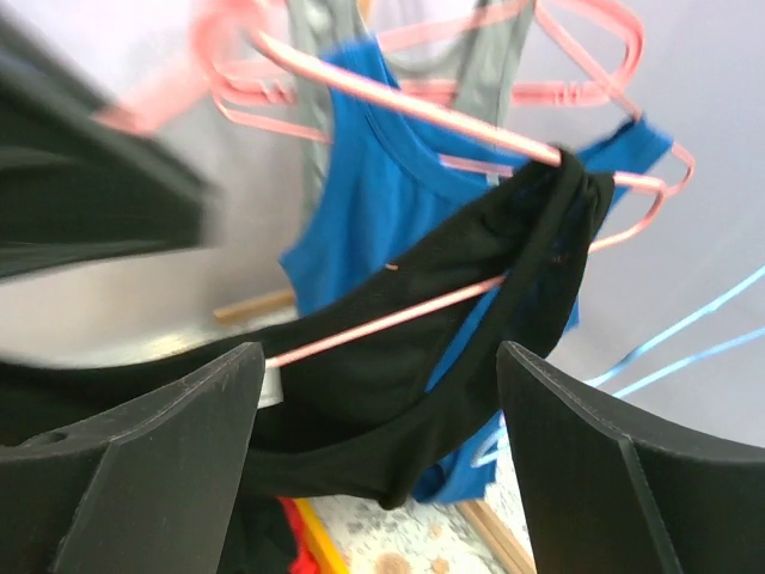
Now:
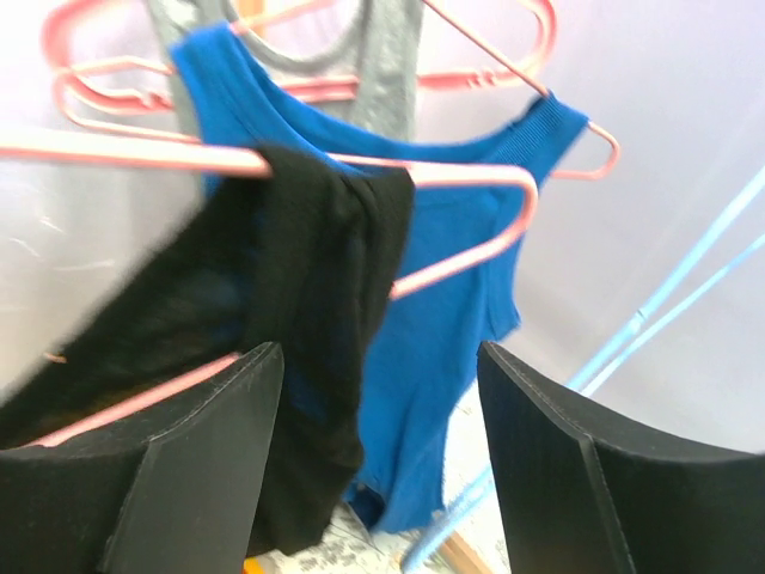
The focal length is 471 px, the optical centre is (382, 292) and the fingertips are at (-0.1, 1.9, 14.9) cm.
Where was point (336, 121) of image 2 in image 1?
[447, 128]
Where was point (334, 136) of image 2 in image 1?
[442, 142]
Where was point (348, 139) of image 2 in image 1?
[454, 144]
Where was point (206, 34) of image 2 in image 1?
[356, 46]
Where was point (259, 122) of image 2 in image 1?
[386, 124]
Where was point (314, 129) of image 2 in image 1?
[428, 134]
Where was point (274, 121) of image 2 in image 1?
[398, 125]
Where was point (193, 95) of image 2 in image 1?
[333, 96]
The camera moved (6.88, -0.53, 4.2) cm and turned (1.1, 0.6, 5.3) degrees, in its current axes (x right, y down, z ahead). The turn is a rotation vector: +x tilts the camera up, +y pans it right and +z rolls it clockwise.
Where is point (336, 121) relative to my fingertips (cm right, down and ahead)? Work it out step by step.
Same point in image 1: (447, 128)
Lens distortion: small
With the camera's turn undone = (447, 128) rotated by (-1.1, -0.6, -5.3) degrees = (427, 133)
Shift in x = 427 - 336 = 91 px
Pixels from centre = 427 - 382 = 45 px
Depth = (focal length * move right - pixels from centre * move ahead) / shift = (471 * 6.88 - 45 * 4.2) / 91 = (3240.48 - 189) / 91 = 3051.48 / 91 = 33.5 cm
Right of the camera = (x - centre x) * depth / focal length = (336 - 382) * 33.5 / 471 = -3.3 cm
Down from the camera = (y - centre y) * depth / focal length = (121 - 292) * 33.5 / 471 = -12.2 cm
Offset = (right, down, depth) - fingertips = (-3.3, -12.2, 33.5) - (-0.1, 1.9, 14.9) = (-3.2, -14.1, 18.6) cm
Between the fingers? no
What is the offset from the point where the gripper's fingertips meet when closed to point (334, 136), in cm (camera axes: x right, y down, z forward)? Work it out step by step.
Same point in image 1: (442, 142)
Lens distortion: small
With the camera's turn undone = (442, 142) rotated by (-1.1, -0.6, -5.3) degrees = (423, 147)
Shift in x = 423 - 334 = 89 px
Pixels from centre = 423 - 382 = 41 px
Depth = (focal length * move right - pixels from centre * move ahead) / shift = (471 * 6.88 - 41 * 4.2) / 89 = (3240.48 - 172.2) / 89 = 3068.28 / 89 = 34.5 cm
Right of the camera = (x - centre x) * depth / focal length = (334 - 382) * 34.5 / 471 = -3.5 cm
Down from the camera = (y - centre y) * depth / focal length = (136 - 292) * 34.5 / 471 = -11.4 cm
Offset = (right, down, depth) - fingertips = (-3.5, -11.4, 34.5) - (-0.1, 1.9, 14.9) = (-3.4, -13.3, 19.6) cm
Between the fingers? no
